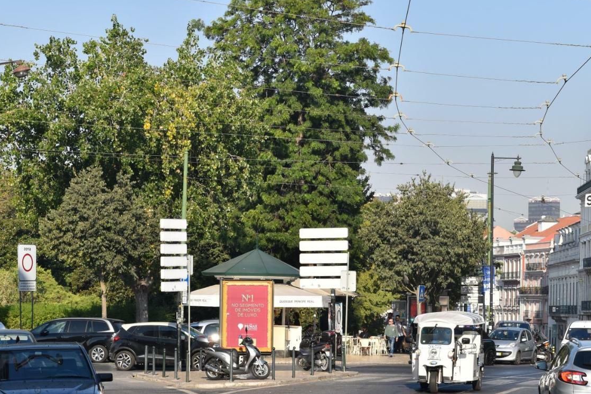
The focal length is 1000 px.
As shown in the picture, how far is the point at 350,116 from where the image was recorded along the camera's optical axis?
5144 cm

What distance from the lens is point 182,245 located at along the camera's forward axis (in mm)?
30314

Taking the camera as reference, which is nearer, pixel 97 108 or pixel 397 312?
pixel 97 108

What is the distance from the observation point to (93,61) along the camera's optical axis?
45.9m

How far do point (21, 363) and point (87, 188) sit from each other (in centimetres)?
3141

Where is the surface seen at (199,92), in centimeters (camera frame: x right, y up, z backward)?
(-438, 478, -4597)

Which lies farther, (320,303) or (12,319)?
(12,319)

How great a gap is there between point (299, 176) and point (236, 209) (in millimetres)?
3728

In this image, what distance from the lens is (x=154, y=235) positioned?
47844 mm

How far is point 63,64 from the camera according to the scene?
45961mm

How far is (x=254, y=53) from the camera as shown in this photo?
171 feet

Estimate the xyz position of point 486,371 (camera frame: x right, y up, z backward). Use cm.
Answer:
(684, -627, -3588)

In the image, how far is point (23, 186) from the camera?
151ft

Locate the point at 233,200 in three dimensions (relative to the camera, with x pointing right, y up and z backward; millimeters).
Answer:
(-3050, -169, -49514)

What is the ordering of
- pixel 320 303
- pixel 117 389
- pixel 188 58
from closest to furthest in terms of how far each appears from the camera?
pixel 117 389 < pixel 320 303 < pixel 188 58

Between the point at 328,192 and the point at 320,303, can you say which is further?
the point at 328,192

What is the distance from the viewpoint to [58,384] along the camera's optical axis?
1372 cm

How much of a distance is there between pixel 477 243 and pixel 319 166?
1109 centimetres

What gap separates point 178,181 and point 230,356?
20491 mm

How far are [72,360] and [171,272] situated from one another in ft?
49.9

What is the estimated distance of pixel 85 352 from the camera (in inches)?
589

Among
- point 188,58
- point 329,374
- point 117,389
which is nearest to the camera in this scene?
point 117,389

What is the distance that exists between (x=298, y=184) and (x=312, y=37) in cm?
767
